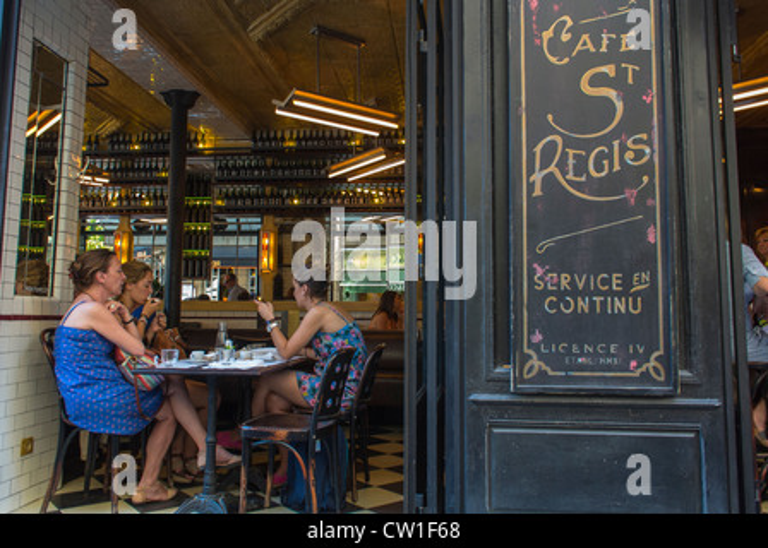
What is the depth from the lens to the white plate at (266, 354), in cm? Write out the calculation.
Opposite edges: (251, 354), (278, 354)
Real span across the line of sight ~ 17.2 cm
Apparent span = 278 - 251 = 27 px
Focal length ~ 550 px
Distance = focal length * real span / apparent span = 550 * 17.2 / 27 = 350.4 cm
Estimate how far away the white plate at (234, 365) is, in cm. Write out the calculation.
Opposite edges: (207, 364), (268, 364)
Real span across the line of sight ~ 33.9 cm
Apparent span = 268 - 207 = 61 px
Distance = focal length * real span / apparent span = 550 * 33.9 / 61 = 305.7 cm
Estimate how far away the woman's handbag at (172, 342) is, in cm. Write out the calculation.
Opposite edges: (152, 345), (186, 345)
Real span across the line of sight ~ 24.5 cm
Apparent span = 186 - 152 = 34 px
Distance = focal length * real span / apparent span = 550 * 24.5 / 34 = 396.3 cm
